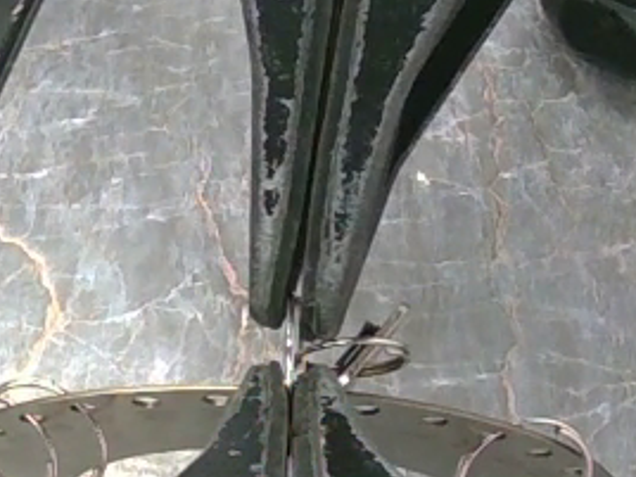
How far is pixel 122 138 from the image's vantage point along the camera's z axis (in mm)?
377

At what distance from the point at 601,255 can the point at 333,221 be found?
0.255 metres

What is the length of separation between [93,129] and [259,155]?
258 millimetres

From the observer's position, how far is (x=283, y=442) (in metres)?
0.112

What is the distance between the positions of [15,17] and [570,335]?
241mm

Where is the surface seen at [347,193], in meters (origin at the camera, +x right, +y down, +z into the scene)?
(0.004, -0.006, 0.133)

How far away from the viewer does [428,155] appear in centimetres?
38.6

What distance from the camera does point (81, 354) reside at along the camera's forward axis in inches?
13.12

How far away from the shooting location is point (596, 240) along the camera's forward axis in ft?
1.226

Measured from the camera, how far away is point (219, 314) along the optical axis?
1.132ft

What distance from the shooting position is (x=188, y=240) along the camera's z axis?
358mm

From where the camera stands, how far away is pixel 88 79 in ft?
1.278

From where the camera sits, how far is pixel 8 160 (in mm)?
368

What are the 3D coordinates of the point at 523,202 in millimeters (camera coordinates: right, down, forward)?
(75, -13, 379)

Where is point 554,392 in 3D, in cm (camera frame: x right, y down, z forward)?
(7.9, 5.2, 34.2)
